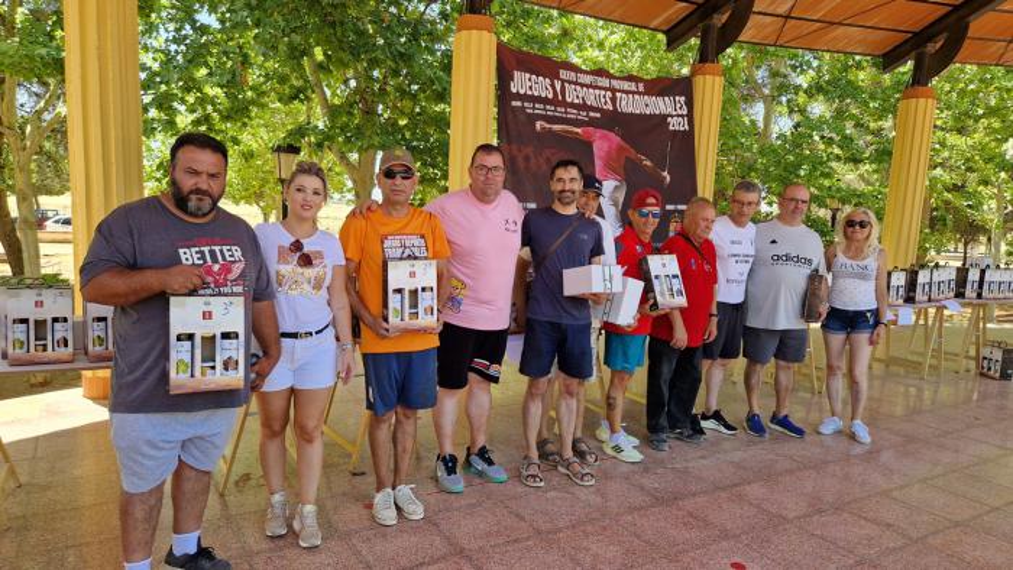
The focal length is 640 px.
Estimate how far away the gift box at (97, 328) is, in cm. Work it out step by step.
Opposite edges: (98, 304), (98, 361)
Real size: about 29.3 cm
Size in the image = 361 - 304 = 57 px
Distance = focal length * real size / size in the image = 640 * 29.3 / 57 = 329.0 cm
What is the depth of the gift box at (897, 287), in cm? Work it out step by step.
Opposite edges: (897, 269), (897, 304)
Real size: about 35.7 cm
Size in the image = 304 - 269 = 35 px
Distance = focal length * real size / size in the image = 640 * 35.7 / 35 = 652.8 cm
